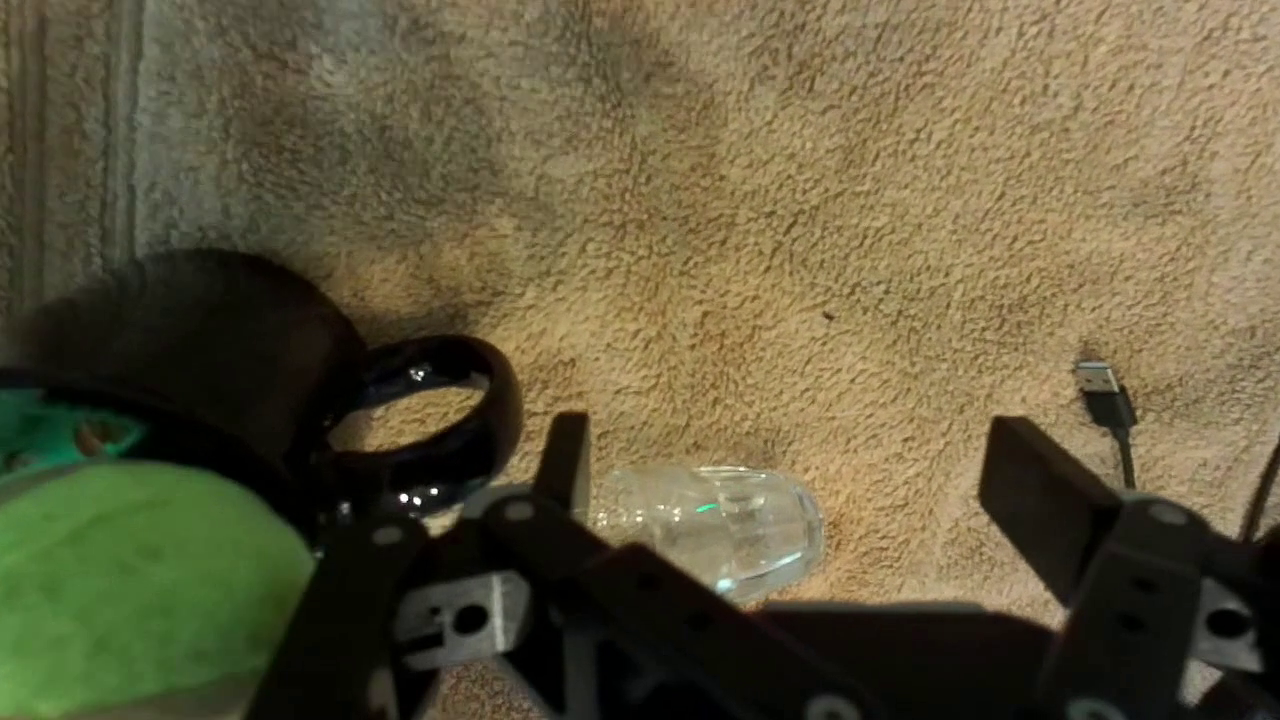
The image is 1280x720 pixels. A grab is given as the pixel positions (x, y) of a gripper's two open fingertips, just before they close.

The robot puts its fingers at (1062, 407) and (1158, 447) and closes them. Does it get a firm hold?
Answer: No

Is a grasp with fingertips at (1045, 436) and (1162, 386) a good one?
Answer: Yes

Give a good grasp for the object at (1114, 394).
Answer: [[1070, 444], [1146, 375]]

